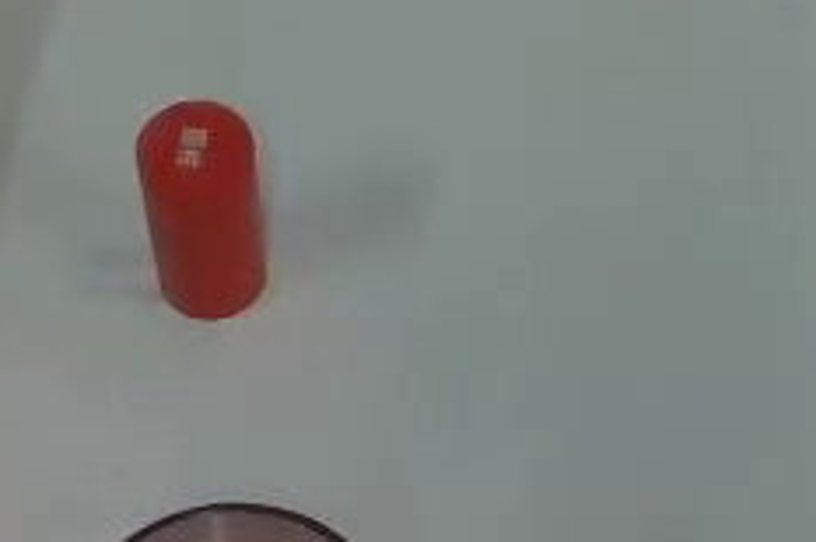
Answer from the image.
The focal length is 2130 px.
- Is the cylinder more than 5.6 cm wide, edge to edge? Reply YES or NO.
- NO
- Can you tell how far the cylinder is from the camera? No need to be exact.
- 52 cm
